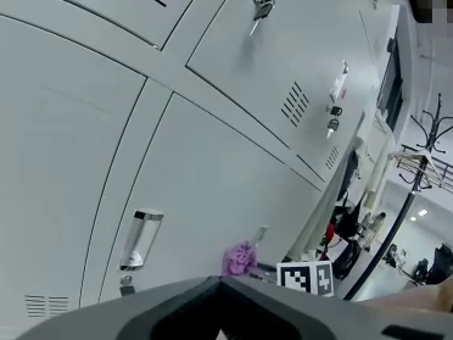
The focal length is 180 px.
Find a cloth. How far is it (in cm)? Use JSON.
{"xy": [238, 260], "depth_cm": 36.7}
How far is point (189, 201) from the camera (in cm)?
26.3
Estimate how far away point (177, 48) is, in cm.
16.3
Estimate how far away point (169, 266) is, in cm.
30.0
